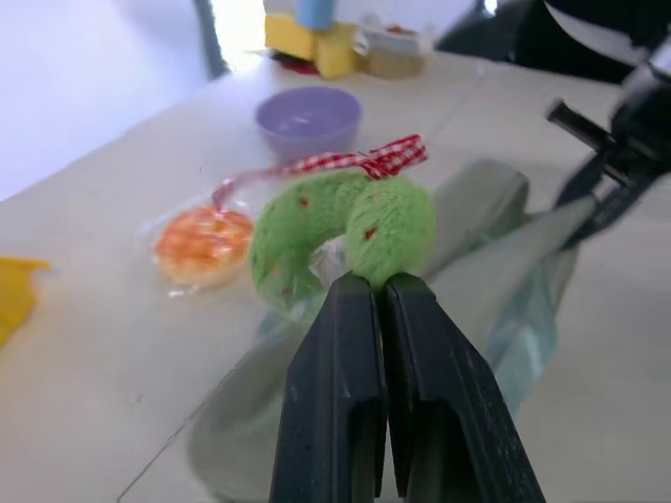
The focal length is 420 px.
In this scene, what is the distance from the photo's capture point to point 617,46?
651mm

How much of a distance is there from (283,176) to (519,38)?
2.020ft

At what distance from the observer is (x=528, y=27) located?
0.763 m

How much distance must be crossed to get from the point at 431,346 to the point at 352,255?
3.5 cm

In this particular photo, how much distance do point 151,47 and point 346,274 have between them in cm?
88.4

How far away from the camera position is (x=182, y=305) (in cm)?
36.8

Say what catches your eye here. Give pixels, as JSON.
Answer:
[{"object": "small lime-green fuzzy plush keychain", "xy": [342, 231]}]

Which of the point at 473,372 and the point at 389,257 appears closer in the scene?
the point at 473,372

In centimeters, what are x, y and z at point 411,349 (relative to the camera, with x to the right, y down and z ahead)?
(1.2, 1.6, 6.7)

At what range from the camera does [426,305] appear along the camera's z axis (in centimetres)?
7.8

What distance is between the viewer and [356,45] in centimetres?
63.0

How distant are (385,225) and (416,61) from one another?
64.9 centimetres

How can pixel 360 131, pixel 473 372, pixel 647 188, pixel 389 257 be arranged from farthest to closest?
pixel 360 131 → pixel 647 188 → pixel 389 257 → pixel 473 372

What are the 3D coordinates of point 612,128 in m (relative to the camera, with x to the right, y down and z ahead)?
(0.176, -0.079, 0.259)

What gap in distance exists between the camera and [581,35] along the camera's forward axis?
685mm

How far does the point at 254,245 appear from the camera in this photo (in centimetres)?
12.2

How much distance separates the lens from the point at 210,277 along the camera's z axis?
36.9cm

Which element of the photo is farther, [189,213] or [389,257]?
[189,213]
